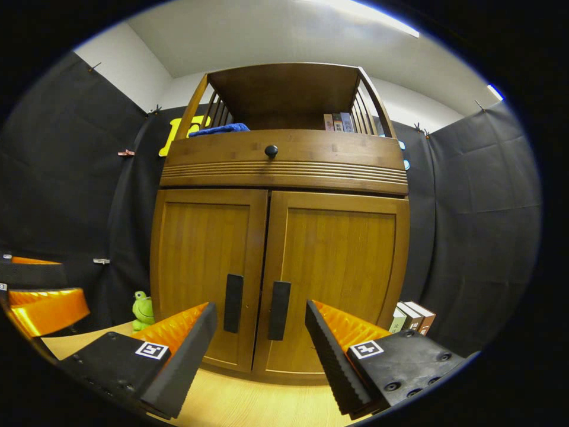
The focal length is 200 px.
- how far is pixel <242, 338> from pixel <374, 149> in real life
Answer in mm.
- 529 mm
- Camera distance of pixel <388, 134>? Answer in mm.
- 370 mm
- Under 200 mm from the camera, pixel <219, 302>?
- Nope
- Estimate, in the real 3D scene, the distance from pixel <408, 130> to pixel <122, 270>. Answer in mm.
- 1976 mm
- ok so pixel <384, 200> and pixel <122, 270>, which one is further away from the camera in this shot
- Pixel <122, 270>
- Which of these two is further from the camera: pixel <408, 130>, pixel <242, 338>?
- Pixel <408, 130>
